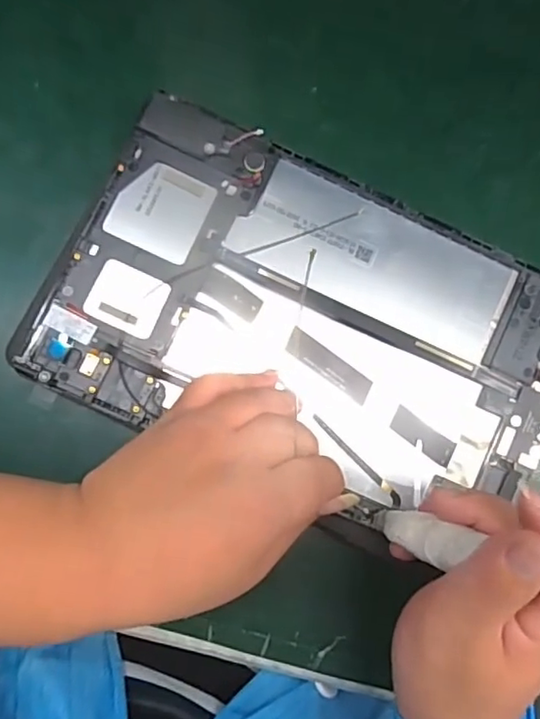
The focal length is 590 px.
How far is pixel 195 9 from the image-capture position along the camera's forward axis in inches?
13.06

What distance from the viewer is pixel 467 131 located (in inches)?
12.61

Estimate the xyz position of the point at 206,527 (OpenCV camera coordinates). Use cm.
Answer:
(-2.3, 6.1, 21.3)

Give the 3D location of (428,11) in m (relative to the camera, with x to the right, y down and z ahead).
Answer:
(0.090, -0.197, 0.339)

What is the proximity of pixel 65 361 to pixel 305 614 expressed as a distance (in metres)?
0.170

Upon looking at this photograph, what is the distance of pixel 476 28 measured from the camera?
0.334 meters

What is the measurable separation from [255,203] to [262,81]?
7.9 cm

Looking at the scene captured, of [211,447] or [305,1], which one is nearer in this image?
[211,447]

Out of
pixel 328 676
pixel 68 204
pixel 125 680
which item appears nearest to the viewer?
pixel 125 680

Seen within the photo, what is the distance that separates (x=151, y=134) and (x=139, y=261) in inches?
2.44

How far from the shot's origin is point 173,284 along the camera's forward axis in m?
0.283

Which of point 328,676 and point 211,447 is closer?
point 211,447

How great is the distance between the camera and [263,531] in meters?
0.217

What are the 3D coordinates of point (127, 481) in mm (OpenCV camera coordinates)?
(-53, 46, 223)

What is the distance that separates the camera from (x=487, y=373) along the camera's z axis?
279mm

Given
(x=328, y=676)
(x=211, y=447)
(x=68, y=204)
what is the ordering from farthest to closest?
(x=68, y=204)
(x=328, y=676)
(x=211, y=447)

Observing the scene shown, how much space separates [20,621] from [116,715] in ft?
0.207

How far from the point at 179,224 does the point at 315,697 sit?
9.75 inches

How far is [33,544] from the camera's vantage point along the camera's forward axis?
21.1cm

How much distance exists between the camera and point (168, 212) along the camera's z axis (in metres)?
0.288

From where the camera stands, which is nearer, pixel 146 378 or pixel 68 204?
pixel 146 378

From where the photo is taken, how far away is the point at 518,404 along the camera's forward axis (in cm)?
27.8
